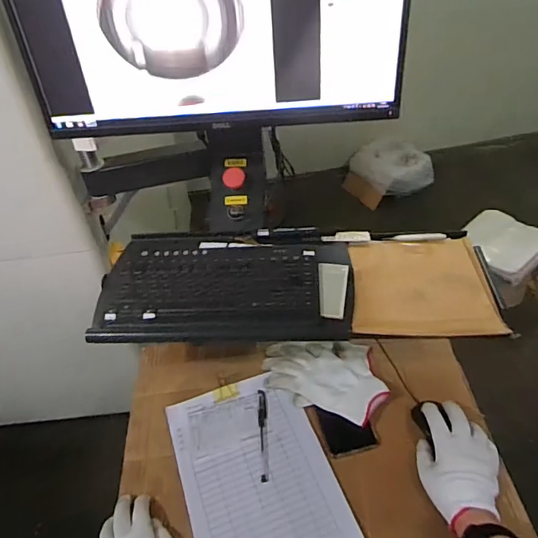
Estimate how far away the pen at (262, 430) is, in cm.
74.3
